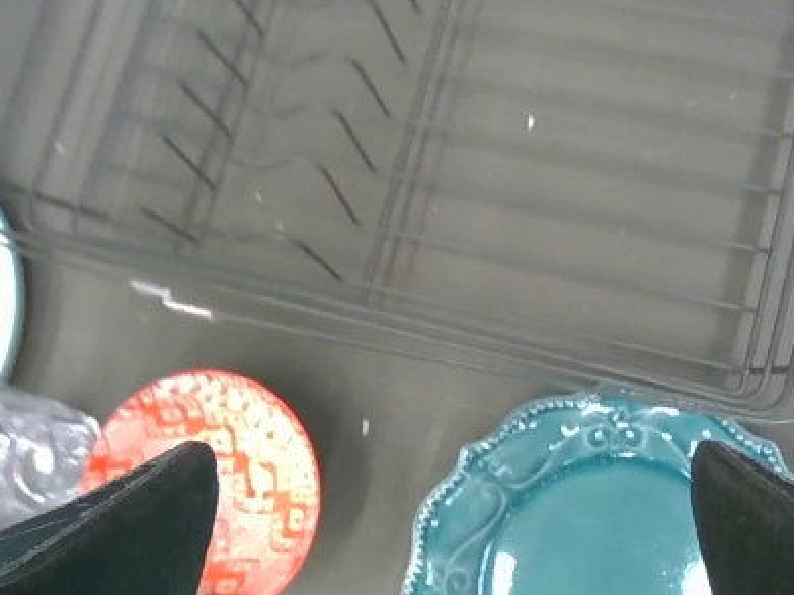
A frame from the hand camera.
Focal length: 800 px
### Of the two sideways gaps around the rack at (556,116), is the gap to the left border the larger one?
yes

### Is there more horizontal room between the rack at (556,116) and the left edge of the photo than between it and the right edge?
yes

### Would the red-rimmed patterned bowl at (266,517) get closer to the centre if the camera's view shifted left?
yes

